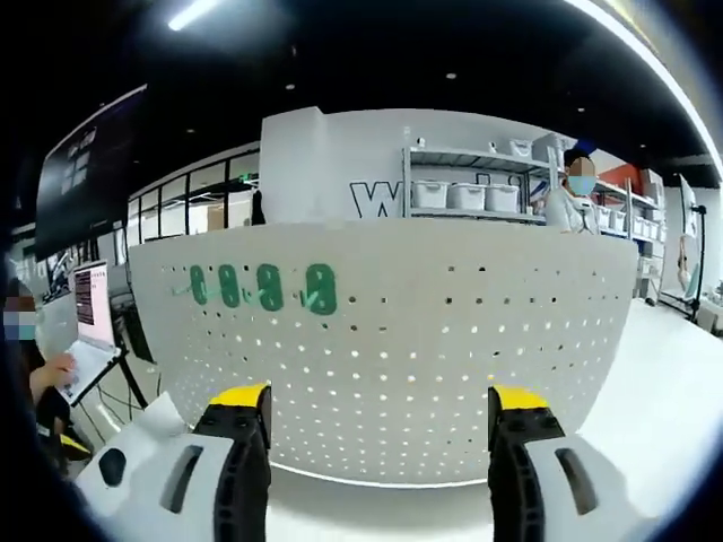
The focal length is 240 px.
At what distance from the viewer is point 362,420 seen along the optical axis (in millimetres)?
225

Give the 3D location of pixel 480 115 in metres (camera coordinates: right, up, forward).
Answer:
(1.254, 1.939, 2.176)

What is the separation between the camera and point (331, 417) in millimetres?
230

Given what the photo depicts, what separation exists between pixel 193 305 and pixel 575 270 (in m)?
0.405

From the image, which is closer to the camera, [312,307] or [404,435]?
[312,307]

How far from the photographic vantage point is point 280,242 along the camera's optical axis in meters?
0.189

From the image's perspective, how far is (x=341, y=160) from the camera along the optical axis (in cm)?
244.8

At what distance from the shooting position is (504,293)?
0.177 m

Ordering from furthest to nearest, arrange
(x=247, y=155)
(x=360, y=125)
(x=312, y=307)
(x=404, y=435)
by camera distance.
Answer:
(x=247, y=155), (x=360, y=125), (x=404, y=435), (x=312, y=307)

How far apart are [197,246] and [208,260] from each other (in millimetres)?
23

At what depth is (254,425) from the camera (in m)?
0.069

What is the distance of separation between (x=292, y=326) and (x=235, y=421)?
0.462ft

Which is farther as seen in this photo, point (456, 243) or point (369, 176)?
point (369, 176)

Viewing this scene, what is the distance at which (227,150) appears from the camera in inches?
115.18

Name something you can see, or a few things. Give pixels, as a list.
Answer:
- laptop (85,339)
- person (571,209)

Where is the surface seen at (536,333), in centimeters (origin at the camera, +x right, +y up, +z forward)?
(14.8, -5.2, 18.1)

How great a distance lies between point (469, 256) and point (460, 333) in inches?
2.56

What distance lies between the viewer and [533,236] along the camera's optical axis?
16.4 centimetres
